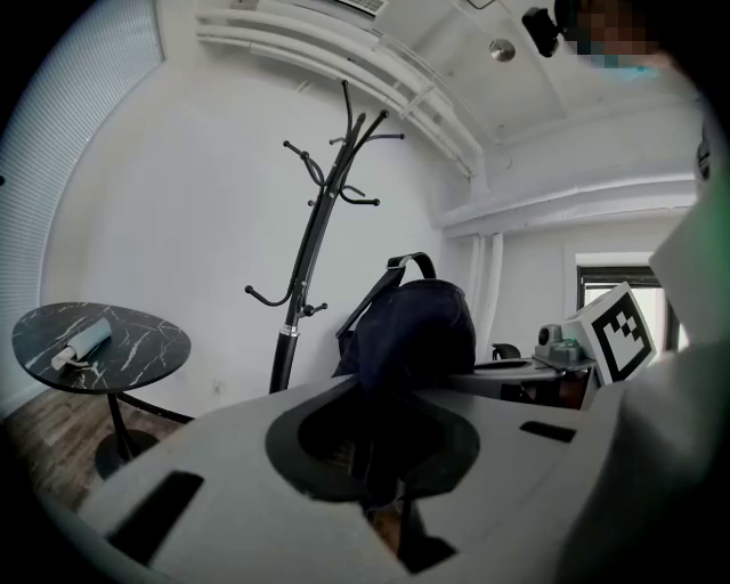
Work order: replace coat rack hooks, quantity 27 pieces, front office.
Question: Quick check: how far is the spot at (317, 370) from the stand at (308, 251)? Use a full sentence.
Answer: The straight-line distance between the spot at (317, 370) and the stand at (308, 251) is 944 millimetres.

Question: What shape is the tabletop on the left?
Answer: Round

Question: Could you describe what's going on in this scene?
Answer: This is a wide fisheye view of a white-walled room with pipes running along the ceiling. A black coat rack stands near the wall, with a small round table to its left and a dark bag with a strap near the middle. Part of the gripper fills the foreground, and a white block with a black-and-white square marker is at the right.

Question: From where this photo was taken, how far away is the spot at (297, 250)? Use a full sentence.
Answer: The distance from the camera to the spot at (297, 250) is 999 millimetres.

Question: Depth check: which is nearer the camera, the spot at (348, 132) or the spot at (252, 370)? Use a full sentence.
Answer: Between the spot at (348, 132) and the spot at (252, 370), the one that comes first in depth is the spot at (348, 132).

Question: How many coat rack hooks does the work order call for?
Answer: 27 pieces

Question: Between the stand at (308, 251) and the spot at (313, 301), which is further from where the shot was taken? Use a full sentence.
Answer: Of the two, the spot at (313, 301) and the stand at (308, 251), the farther is the spot at (313, 301).

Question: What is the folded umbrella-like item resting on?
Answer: It is lying on the dark marble-patterned table.

